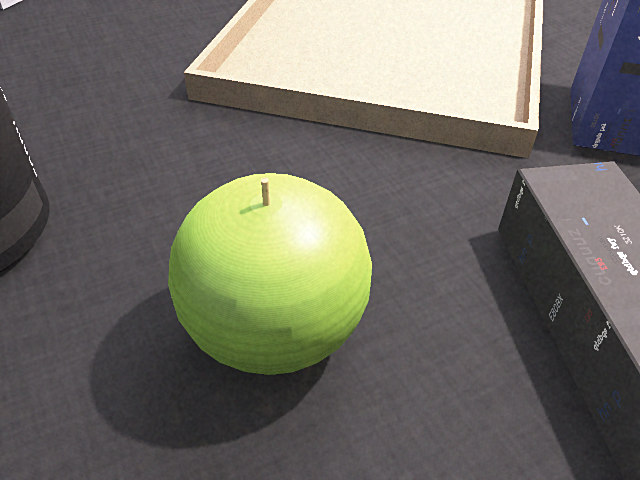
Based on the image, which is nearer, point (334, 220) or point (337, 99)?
point (334, 220)

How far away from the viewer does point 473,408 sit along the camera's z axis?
21.7 centimetres

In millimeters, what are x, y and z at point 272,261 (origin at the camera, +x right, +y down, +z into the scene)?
(-15, 7, 182)

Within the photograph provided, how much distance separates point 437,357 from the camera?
0.233 metres

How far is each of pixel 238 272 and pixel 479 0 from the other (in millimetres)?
384

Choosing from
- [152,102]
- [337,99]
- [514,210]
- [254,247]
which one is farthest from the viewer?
[152,102]

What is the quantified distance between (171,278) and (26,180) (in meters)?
0.104

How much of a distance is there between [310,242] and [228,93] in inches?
7.74

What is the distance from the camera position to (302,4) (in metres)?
0.458

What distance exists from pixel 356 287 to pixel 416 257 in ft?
0.271

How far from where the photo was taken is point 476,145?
33.0 centimetres

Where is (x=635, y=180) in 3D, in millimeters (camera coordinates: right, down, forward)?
(171, -32, 313)

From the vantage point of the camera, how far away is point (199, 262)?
18.8cm

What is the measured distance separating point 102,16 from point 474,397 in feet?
1.297

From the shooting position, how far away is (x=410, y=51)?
40.6 cm

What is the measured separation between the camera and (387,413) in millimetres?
216

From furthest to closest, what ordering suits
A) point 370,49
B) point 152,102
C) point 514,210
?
point 370,49 → point 152,102 → point 514,210

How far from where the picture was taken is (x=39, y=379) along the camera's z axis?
0.224 m

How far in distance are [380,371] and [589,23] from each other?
0.361 m

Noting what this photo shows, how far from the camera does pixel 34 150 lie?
326mm

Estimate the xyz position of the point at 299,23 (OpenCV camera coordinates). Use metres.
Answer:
(-0.015, -0.163, 0.435)

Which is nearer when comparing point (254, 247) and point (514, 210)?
point (254, 247)
